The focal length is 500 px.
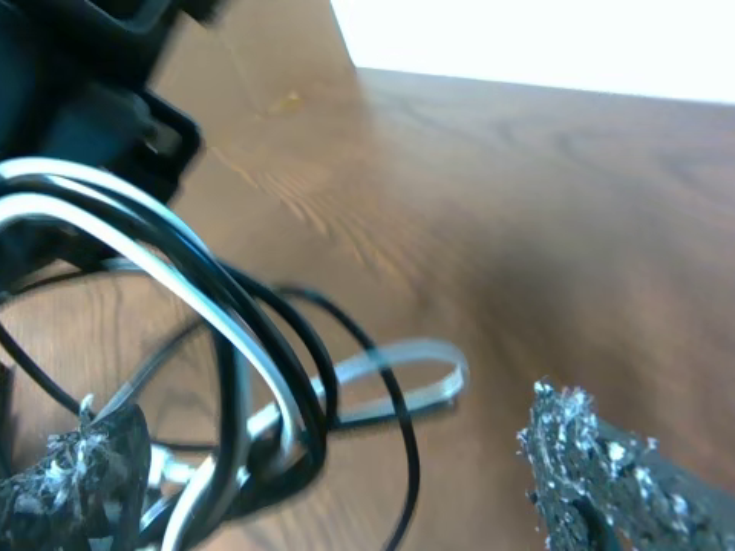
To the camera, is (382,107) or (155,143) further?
(382,107)

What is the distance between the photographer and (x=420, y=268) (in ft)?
1.465

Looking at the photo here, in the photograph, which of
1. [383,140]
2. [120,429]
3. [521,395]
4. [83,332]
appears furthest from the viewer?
[383,140]

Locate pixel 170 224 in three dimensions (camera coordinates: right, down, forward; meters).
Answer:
(-0.038, -0.010, 0.093)

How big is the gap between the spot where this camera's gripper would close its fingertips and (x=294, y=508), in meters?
0.244

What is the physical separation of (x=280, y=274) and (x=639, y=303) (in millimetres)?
321

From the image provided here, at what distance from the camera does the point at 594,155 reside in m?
0.486

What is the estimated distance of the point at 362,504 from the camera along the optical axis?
29.7 centimetres

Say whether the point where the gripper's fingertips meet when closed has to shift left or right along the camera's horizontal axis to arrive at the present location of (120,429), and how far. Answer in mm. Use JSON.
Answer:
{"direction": "left", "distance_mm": 34}

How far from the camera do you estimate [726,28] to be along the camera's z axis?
0.447m

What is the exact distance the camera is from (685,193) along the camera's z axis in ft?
1.340

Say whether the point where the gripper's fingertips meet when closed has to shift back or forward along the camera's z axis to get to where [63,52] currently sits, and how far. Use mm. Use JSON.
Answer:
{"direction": "forward", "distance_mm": 46}

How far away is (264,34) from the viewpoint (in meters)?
0.881

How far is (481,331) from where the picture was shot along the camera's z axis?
369 mm

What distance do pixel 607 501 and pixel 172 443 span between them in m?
0.380

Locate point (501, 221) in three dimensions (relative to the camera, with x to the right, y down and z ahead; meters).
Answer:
(0.119, -0.049, 0.459)

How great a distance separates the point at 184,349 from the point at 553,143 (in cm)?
42.8

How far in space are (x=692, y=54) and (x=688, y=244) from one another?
225 millimetres

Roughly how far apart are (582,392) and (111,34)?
294 mm

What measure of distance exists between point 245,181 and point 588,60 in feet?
1.548

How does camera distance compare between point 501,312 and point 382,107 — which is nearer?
point 501,312

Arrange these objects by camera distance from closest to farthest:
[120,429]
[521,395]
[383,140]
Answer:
[120,429]
[521,395]
[383,140]

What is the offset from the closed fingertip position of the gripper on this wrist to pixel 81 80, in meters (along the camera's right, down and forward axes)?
(-0.078, -0.094, 0.048)

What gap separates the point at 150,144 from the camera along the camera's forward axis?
173mm

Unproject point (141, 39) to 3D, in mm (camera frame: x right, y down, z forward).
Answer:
(-69, -72, 145)

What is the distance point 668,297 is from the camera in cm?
34.0
